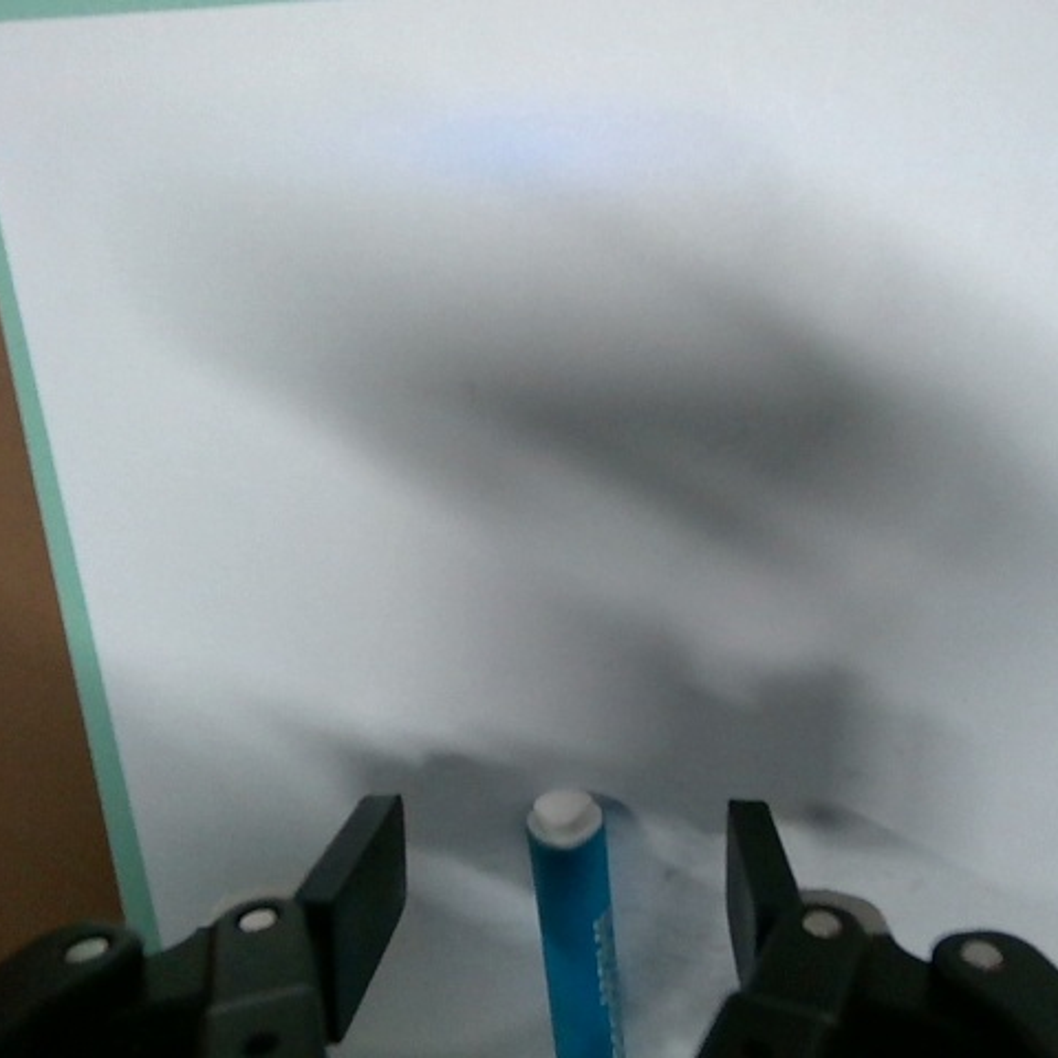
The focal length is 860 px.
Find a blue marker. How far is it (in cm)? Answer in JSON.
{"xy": [571, 937], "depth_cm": 17.1}
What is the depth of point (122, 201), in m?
0.15
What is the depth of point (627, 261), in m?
0.15
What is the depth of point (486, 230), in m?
0.15
